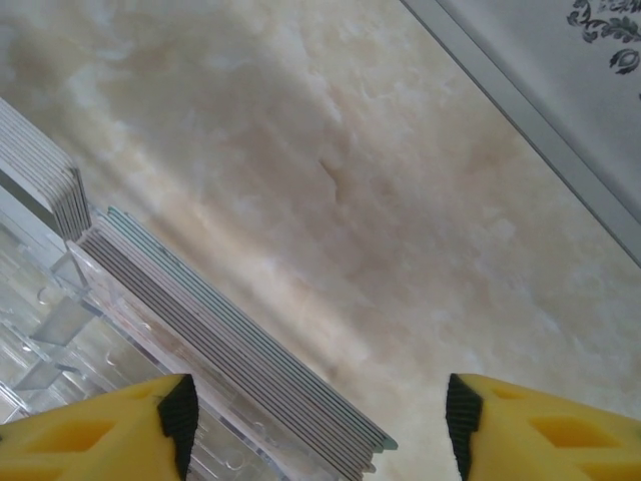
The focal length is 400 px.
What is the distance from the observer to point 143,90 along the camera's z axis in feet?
0.732

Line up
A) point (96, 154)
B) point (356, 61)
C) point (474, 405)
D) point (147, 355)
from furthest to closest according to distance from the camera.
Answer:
point (356, 61) > point (96, 154) > point (147, 355) > point (474, 405)

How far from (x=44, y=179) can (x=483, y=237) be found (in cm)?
21.2

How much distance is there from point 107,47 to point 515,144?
0.823 feet

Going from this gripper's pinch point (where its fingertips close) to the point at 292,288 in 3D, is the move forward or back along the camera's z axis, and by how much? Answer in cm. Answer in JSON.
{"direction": "forward", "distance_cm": 11.9}

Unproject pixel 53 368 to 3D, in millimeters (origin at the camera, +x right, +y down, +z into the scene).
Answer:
(-131, 60, 191)

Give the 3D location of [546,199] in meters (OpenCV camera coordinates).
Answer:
(0.138, -0.027, 0.239)

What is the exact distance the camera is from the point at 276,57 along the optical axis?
0.776ft

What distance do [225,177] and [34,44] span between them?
133 mm

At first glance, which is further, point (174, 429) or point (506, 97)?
point (506, 97)

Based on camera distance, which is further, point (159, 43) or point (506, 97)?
point (506, 97)

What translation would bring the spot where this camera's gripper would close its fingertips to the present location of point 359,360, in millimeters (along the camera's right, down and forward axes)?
(20, 26, 115)

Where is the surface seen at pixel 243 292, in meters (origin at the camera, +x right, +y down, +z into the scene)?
(-0.041, 0.025, 0.208)

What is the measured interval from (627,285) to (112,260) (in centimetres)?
27.4

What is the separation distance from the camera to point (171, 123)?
22.1cm

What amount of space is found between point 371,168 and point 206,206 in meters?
0.096

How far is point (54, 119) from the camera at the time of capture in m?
0.214

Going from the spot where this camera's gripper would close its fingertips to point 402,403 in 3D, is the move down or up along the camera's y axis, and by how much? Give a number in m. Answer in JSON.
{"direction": "down", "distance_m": 0.048}

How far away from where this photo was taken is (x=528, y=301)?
0.741 feet

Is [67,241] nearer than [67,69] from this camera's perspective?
Yes

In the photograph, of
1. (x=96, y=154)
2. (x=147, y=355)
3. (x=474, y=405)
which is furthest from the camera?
(x=96, y=154)

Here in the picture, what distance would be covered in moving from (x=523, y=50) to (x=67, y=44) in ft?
0.902

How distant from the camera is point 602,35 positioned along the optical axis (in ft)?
0.703

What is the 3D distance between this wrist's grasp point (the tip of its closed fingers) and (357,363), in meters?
0.119

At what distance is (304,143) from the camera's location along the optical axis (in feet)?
0.748

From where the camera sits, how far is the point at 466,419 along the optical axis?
0.088m

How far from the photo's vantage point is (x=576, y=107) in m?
0.244
